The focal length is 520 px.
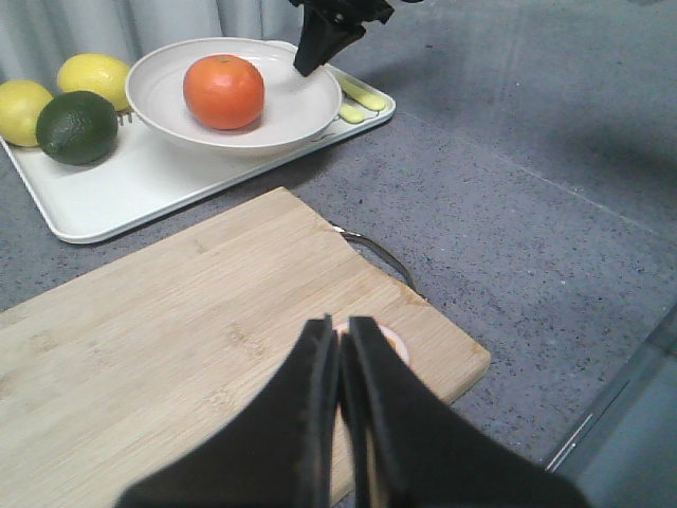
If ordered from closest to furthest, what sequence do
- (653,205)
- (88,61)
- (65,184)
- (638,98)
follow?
1. (653,205)
2. (65,184)
3. (88,61)
4. (638,98)

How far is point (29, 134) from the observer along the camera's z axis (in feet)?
1.704

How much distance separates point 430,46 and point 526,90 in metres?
0.177

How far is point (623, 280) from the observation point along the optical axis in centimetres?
39.8

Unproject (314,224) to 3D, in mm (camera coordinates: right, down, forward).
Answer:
(-20, -5, 427)

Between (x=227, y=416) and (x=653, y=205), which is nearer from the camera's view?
(x=227, y=416)

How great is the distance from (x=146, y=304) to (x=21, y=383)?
8.6 cm

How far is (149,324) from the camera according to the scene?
352 millimetres

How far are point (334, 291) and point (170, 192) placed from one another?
0.207 m

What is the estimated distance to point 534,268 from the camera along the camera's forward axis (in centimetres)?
40.9

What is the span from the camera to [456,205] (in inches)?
18.52

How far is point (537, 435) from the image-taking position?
30.6cm

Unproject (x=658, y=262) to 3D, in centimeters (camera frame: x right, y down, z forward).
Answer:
(25.1, 2.6, 41.2)

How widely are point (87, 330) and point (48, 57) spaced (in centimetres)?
46.2

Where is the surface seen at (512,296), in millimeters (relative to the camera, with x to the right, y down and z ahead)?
(129, 49, 386)

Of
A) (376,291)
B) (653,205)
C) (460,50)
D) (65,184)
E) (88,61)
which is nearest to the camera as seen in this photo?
(376,291)

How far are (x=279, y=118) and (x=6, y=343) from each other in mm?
308

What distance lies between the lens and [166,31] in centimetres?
70.6

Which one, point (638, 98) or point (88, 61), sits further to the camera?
point (638, 98)

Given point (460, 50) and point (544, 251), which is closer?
point (544, 251)

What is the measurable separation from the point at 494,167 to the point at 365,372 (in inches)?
18.00

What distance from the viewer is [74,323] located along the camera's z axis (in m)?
0.354

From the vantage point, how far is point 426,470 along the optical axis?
0.208 ft
